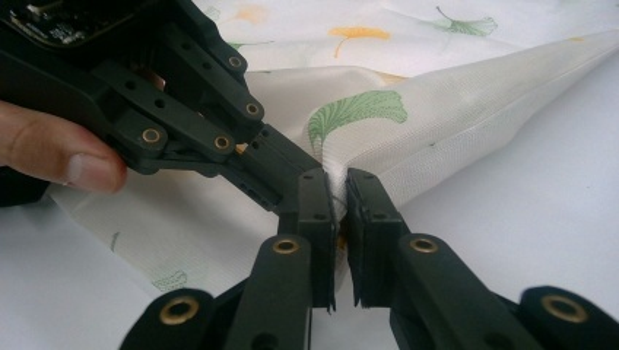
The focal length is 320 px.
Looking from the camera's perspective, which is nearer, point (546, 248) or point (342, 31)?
point (546, 248)

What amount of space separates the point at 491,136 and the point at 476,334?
15.3 cm

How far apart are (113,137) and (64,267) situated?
0.11 metres

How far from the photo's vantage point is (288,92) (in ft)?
0.70

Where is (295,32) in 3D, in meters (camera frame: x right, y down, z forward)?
(-0.013, -0.136, 0.303)

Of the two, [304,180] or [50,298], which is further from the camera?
[50,298]

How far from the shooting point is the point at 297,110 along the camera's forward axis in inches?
8.24

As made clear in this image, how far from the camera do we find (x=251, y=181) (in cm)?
12.5

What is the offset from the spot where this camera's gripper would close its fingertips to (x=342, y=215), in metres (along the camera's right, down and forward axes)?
(0.001, 0.006, -0.015)

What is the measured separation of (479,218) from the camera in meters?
0.17

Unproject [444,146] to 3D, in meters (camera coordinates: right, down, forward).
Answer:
(0.067, -0.014, 0.156)

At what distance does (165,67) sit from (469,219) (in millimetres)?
163

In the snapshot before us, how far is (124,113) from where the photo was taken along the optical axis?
10.6 cm

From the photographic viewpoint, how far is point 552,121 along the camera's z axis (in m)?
0.20

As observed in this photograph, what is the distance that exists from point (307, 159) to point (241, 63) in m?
0.06

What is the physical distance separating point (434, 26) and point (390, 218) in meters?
0.27

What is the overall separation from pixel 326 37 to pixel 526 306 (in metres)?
0.28

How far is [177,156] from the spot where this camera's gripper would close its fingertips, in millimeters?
58

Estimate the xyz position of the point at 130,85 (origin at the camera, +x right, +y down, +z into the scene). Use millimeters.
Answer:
(-62, -31, 110)

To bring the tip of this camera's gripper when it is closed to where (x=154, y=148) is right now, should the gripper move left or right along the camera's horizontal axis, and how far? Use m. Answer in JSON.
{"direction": "left", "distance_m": 0.061}

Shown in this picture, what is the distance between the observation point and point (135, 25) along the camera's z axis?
11.7cm

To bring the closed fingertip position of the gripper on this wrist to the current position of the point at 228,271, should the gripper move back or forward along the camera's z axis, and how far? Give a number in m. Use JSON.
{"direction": "forward", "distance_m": 0.046}

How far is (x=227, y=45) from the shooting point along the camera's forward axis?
14.2 centimetres

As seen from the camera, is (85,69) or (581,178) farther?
(581,178)

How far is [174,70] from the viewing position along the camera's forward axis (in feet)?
0.43

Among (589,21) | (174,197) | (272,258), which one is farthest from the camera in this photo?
(589,21)

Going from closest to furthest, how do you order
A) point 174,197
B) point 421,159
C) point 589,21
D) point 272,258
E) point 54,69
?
1. point 272,258
2. point 54,69
3. point 421,159
4. point 174,197
5. point 589,21
